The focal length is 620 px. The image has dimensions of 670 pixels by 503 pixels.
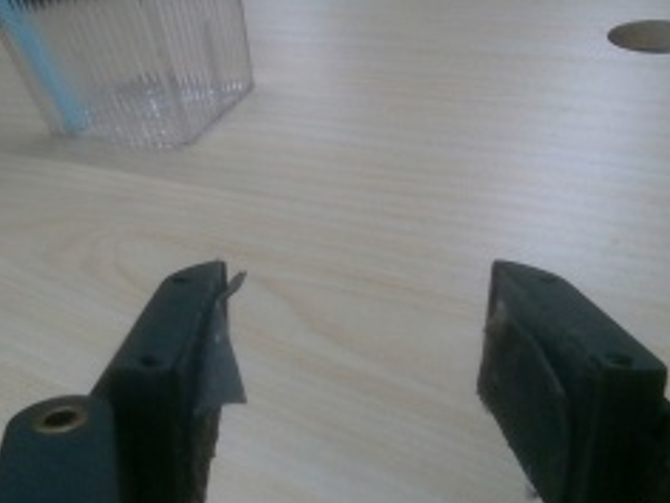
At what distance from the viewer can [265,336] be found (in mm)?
209

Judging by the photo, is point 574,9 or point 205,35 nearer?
point 205,35

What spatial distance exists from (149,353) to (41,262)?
20.9 centimetres

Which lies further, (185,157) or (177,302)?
(185,157)

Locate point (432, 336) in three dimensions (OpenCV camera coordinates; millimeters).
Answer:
(31, 28, 202)

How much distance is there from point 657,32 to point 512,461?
0.298 metres

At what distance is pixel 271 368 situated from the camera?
0.199 meters

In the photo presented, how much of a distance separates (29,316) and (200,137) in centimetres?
13.7

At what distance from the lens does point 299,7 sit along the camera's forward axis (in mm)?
472

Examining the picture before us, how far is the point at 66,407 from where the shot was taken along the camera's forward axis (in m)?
0.069

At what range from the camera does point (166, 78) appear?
0.294 metres

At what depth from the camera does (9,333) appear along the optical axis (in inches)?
8.81

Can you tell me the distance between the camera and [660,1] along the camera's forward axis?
395mm

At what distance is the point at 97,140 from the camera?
0.338m

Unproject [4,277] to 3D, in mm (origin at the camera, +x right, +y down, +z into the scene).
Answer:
(-140, 11, 252)

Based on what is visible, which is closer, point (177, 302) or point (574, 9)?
point (177, 302)

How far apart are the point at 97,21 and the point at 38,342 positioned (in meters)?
0.155

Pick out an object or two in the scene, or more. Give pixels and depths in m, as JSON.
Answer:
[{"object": "cup", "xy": [129, 41], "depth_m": 0.285}, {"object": "toothbrush", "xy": [21, 41], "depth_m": 0.309}]
